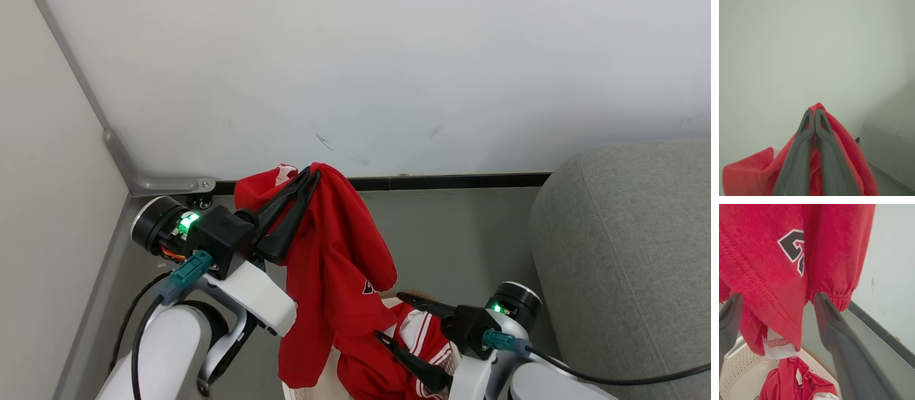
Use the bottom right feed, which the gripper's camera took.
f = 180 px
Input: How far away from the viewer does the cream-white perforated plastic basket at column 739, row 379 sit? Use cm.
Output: It's 44 cm away.
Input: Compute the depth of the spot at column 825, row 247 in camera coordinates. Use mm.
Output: Somewhere near 133 mm.
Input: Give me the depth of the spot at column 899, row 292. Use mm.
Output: I'd say 744 mm.
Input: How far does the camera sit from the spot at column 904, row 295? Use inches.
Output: I'd say 29 in.
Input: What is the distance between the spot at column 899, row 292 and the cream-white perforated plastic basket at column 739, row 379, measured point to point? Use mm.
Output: About 622 mm, straight-line.
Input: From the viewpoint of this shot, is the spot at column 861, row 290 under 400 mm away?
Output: No.
